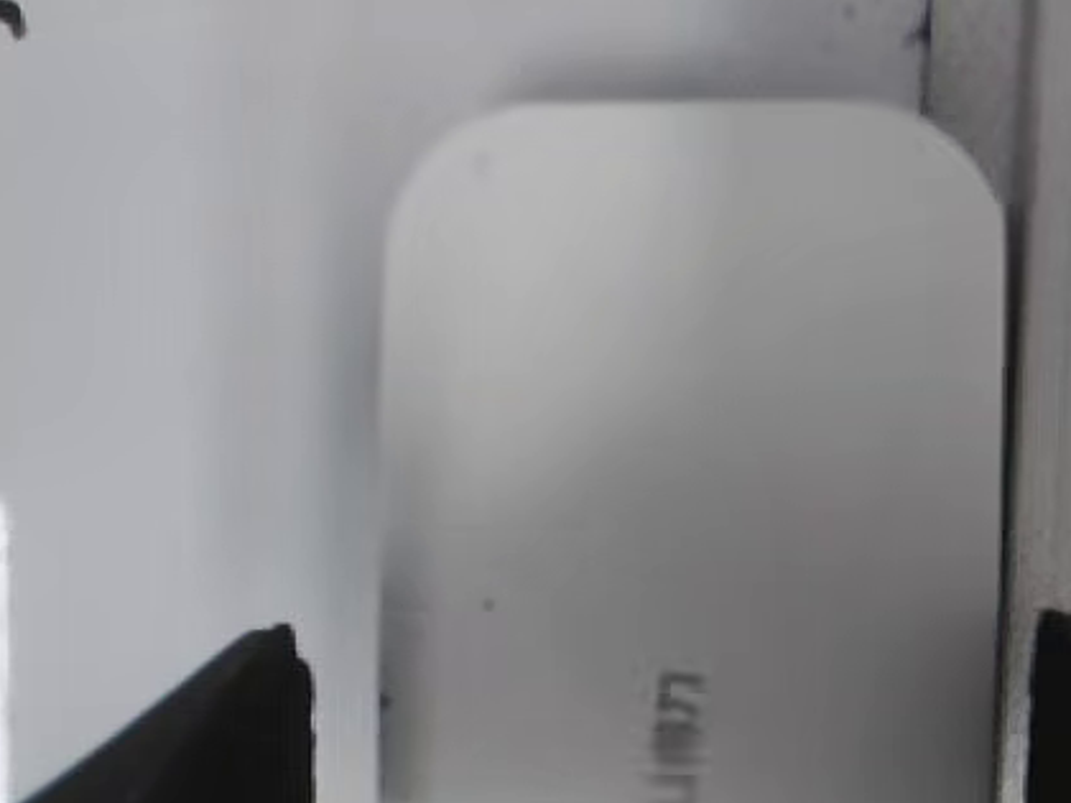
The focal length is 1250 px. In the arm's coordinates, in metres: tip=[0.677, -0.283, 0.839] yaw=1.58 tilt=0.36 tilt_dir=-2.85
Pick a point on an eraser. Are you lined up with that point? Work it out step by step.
Eraser: pixel (684, 516)
Where the gripper would land: (690, 618)
Offset right in the picture ≈ 0.001 m
Offset up in the picture ≈ 0.018 m
Picture right, in the arm's axes = (cos(yaw), sin(yaw)) = (cos(1.58), sin(1.58)) = (-0.009, 1.000)
Picture up, in the arm's axes = (-sin(yaw), cos(yaw)) = (-1.000, -0.009)
Move = offset right · picture right + offset up · picture up = 0.001 · (-0.009, 1.000) + 0.018 · (-1.000, -0.009) = (-0.018, 0.001) m
New position = tip + move = (0.677, -0.283) + (-0.018, 0.001) = (0.659, -0.282) m
Distance to move = √((-0.018)² + 0.001²) = 0.018 m
Lined up (within 0.02 m)? 0.018 < 0.02, so yes
